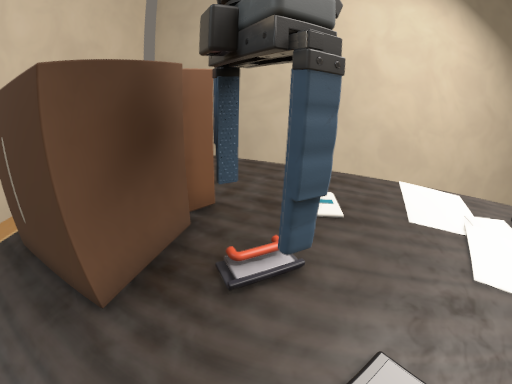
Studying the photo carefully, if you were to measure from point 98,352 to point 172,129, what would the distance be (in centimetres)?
24.3

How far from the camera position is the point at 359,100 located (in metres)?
1.828

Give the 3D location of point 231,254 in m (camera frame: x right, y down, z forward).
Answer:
(-0.026, 0.065, 0.246)

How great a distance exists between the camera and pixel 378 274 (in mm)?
250

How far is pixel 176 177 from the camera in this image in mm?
289

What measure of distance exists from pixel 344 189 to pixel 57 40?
2.127 metres

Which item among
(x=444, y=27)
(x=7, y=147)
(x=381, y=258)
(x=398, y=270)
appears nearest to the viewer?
(x=7, y=147)

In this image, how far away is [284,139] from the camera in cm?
217.8

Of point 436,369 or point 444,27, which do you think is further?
point 444,27

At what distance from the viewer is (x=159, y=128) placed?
241 millimetres

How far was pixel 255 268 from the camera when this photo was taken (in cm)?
24.5

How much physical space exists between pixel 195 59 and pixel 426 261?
2480mm

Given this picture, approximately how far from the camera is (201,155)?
1.138 feet

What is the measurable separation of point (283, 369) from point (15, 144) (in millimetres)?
302

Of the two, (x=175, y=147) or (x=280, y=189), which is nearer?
(x=175, y=147)

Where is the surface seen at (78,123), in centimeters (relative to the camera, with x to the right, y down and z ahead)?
(-13.4, -5.2, 14.4)

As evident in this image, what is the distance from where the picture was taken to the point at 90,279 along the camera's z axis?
0.172 m

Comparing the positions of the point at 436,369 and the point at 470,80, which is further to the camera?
the point at 470,80

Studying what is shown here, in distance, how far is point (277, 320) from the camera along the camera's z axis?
19.8cm

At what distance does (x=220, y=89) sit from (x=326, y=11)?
0.468ft

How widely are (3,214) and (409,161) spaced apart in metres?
3.266

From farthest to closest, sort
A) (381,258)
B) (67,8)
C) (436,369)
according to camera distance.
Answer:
(67,8) → (381,258) → (436,369)

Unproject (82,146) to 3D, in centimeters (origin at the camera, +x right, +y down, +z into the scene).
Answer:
(-13.5, -3.5, 15.2)
